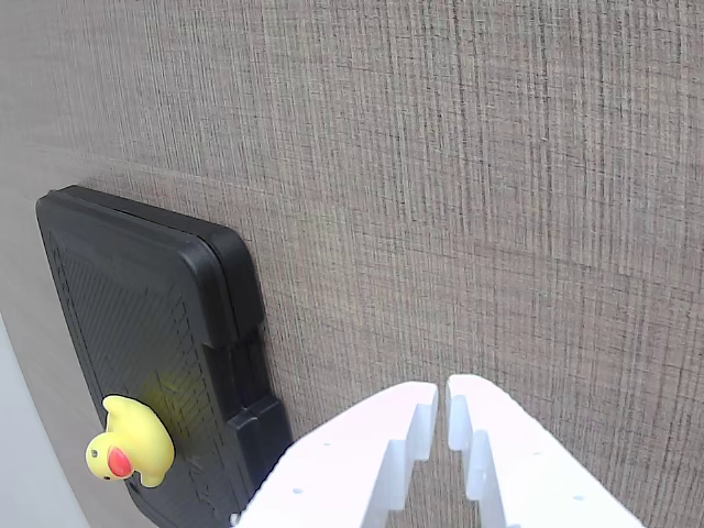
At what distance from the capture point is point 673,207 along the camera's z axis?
0.098 m

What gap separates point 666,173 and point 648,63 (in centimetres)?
2.0

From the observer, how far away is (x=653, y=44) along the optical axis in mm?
88

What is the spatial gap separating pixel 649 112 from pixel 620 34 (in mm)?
15

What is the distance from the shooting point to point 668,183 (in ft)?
0.317

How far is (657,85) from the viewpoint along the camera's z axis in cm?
9.1

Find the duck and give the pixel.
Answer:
[134, 441]

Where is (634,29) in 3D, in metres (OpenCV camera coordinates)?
(0.041, -0.040, 0.089)

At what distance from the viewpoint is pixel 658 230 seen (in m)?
0.102

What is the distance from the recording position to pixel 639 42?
0.090m

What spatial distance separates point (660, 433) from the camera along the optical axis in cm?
11.5

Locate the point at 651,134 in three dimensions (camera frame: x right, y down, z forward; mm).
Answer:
(44, -22, 94)

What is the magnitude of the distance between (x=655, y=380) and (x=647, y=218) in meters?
0.035

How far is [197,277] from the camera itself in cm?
15.2
